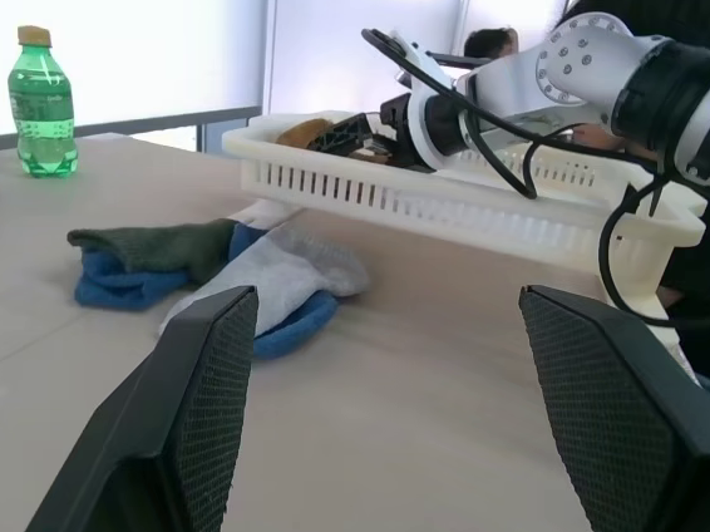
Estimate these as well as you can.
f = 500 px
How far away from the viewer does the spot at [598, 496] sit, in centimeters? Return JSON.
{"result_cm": 7.3}
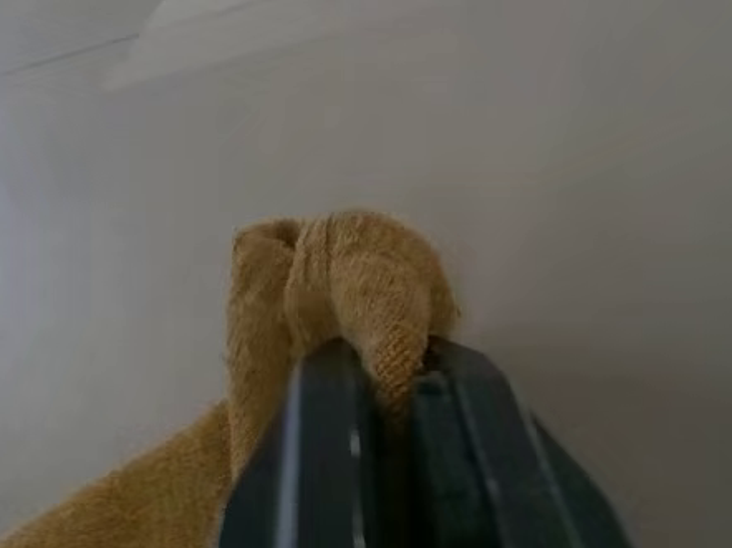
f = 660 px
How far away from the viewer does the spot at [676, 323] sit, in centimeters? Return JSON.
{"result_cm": 10.2}
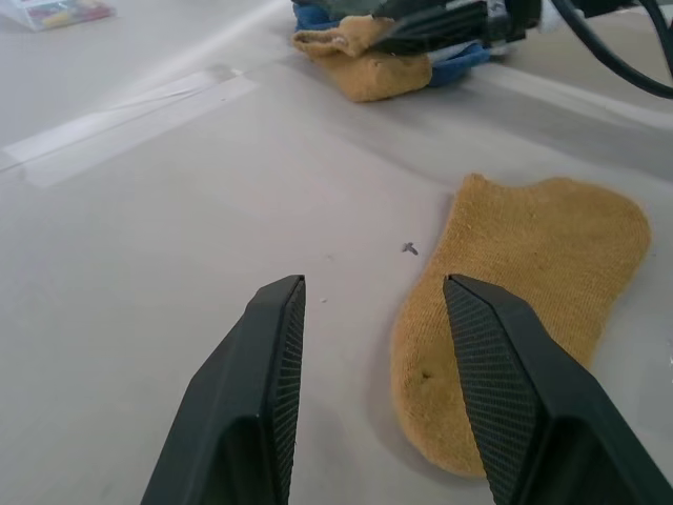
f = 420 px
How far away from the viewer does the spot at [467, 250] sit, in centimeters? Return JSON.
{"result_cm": 18.7}
